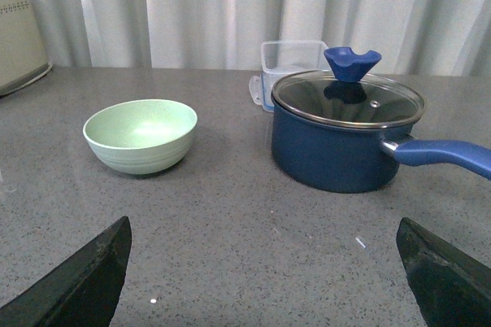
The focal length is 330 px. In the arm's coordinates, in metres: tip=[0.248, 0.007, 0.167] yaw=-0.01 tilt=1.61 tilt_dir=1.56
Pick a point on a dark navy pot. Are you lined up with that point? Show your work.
Dark navy pot: pixel (341, 136)
Where the gripper would land if lowered straight down: below the picture
Gap right in the picture ≈ 0.100 m
Gap up in the picture ≈ 0.212 m
Picture right, in the arm's axes = (cos(yaw), sin(yaw)) = (cos(-0.01), sin(-0.01)) = (1.000, -0.010)
Picture up, in the arm's axes = (-sin(yaw), cos(yaw)) = (0.010, 1.000)
Move = gap right · picture right + gap up · picture up = 0.100 · (1.000, -0.010) + 0.212 · (0.010, 1.000) = (0.102, 0.211) m
Goal = tip + move = (0.248, 0.007) + (0.102, 0.211) = (0.350, 0.218) m
Distance to move = √(0.102² + 0.211²) = 0.234 m
Lined up (within 0.02 m)? 0.234 ≥ 0.02, so no
